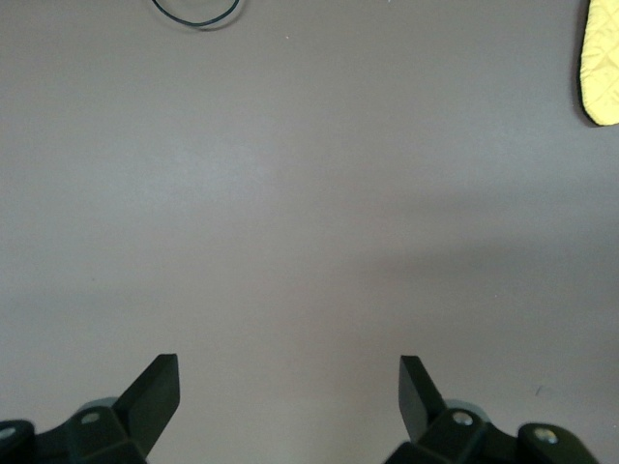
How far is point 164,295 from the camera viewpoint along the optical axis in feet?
1.990

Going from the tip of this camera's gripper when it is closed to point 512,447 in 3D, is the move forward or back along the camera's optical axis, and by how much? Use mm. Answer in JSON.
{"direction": "back", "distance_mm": 64}

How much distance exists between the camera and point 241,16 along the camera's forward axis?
1.790 ft

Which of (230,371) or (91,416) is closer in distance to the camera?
(91,416)

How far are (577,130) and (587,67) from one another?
8.7 centimetres

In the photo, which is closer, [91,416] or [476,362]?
[91,416]

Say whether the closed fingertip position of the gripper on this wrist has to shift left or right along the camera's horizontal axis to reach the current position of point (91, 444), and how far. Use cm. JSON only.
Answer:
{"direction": "left", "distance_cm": 4.5}

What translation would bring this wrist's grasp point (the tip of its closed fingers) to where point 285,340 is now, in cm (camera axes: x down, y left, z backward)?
(10.8, 3.3, -44.6)

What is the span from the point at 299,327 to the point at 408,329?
175 mm

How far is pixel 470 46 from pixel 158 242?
557 mm

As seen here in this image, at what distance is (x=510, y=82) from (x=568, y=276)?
311 millimetres

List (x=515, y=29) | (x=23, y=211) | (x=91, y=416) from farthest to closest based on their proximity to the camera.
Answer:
(x=23, y=211)
(x=515, y=29)
(x=91, y=416)

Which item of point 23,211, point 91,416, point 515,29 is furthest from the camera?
point 23,211

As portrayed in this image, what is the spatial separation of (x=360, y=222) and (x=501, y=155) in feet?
0.768

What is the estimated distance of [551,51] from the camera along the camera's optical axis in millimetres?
538

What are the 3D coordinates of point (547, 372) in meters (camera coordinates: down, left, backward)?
(0.222, -0.382, -0.603)

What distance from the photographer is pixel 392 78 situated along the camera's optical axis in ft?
1.805

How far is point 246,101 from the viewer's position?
0.562m

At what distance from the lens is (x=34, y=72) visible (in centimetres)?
56.6

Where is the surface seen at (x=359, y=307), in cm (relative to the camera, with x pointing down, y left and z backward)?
(11.4, -7.4, -59.8)

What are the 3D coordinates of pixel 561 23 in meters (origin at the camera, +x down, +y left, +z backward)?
(-0.304, -0.356, -0.533)

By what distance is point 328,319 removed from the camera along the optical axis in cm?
60.2

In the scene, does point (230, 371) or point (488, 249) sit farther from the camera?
point (230, 371)

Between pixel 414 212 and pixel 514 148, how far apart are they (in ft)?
0.573

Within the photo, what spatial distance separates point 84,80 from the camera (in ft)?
1.854

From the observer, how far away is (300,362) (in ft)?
2.015

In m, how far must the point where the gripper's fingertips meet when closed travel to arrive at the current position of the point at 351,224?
0.429
